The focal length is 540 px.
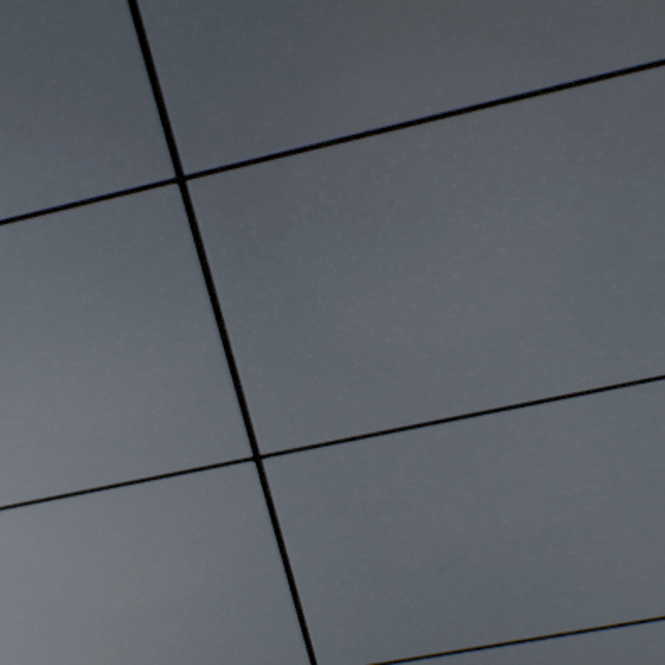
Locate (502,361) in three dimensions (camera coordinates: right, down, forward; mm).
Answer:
(288, 52, 923)

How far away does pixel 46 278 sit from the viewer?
2.92 ft

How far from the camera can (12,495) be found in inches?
38.1

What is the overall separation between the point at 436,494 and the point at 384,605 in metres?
0.25

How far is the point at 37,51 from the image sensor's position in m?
0.82

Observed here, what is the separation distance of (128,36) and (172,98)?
10cm

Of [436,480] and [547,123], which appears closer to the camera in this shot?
[547,123]

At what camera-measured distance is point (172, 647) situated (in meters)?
1.03

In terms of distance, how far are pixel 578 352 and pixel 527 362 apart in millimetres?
85

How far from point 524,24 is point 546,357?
0.51 m

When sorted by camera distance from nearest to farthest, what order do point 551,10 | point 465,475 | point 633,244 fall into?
point 551,10 < point 633,244 < point 465,475

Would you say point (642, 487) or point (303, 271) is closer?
point (303, 271)

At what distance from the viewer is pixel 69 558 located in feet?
3.26

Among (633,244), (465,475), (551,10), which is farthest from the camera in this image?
(465,475)

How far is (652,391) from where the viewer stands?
3.07 ft

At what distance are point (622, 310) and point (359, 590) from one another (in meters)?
0.69

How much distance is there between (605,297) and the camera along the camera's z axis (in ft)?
2.96

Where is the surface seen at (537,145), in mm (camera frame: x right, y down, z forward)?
(314, -284, 856)

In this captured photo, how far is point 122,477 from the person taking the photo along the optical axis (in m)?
0.96

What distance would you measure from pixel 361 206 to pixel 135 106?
38 centimetres

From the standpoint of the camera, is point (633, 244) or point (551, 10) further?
point (633, 244)

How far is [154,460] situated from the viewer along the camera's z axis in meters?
0.95

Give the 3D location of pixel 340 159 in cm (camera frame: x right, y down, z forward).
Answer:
(1, -27, 86)
